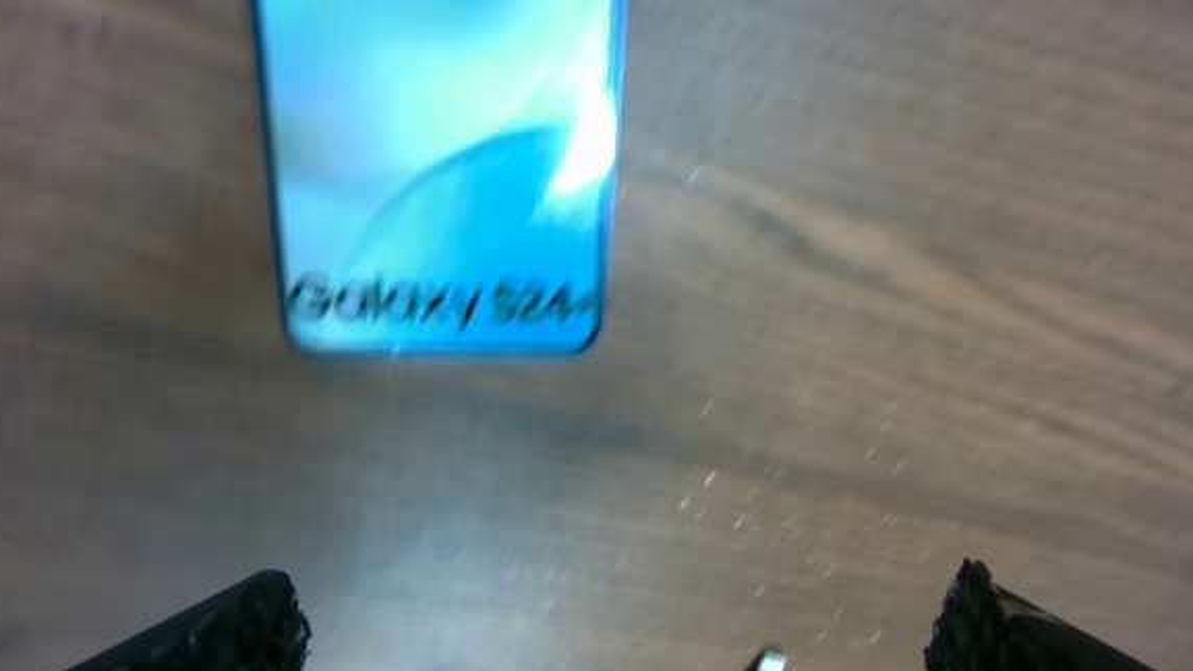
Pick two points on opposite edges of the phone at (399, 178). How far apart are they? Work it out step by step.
Actual span ~ 7.6 cm
Endpoints: (270, 178), (614, 178)
Span in pixels = 614 - 270 = 344 px
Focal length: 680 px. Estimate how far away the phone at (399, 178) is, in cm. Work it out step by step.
Depth = focal length * actual span / span in pixels = 680 * 7.6 / 344 = 15.0 cm
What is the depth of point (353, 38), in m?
0.139
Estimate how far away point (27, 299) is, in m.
0.150
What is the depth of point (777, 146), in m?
0.175
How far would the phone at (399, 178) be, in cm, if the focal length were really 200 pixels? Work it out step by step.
Depth = focal length * actual span / span in pixels = 200 * 7.6 / 344 = 4.4 cm
